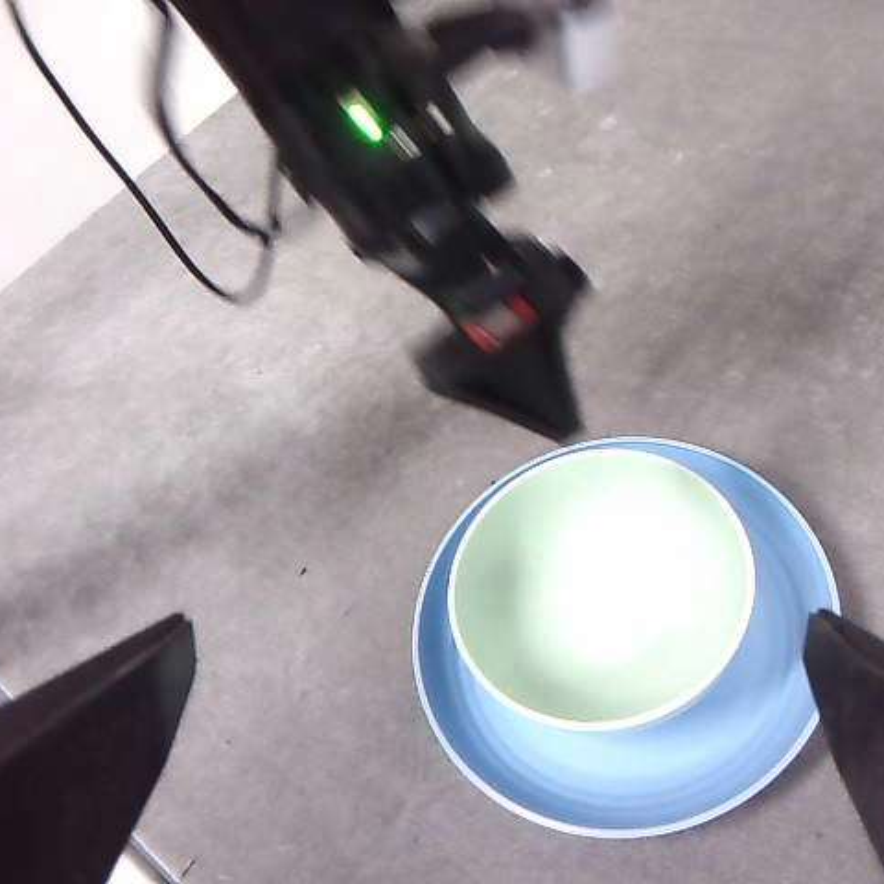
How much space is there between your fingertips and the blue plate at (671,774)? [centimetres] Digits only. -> 27.7
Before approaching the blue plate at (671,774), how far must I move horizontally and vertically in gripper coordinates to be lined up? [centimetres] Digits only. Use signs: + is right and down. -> 7.4, 19.5
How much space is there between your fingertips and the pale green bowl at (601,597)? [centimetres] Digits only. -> 30.4
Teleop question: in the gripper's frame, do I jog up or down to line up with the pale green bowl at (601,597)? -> down
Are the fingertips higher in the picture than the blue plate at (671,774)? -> yes
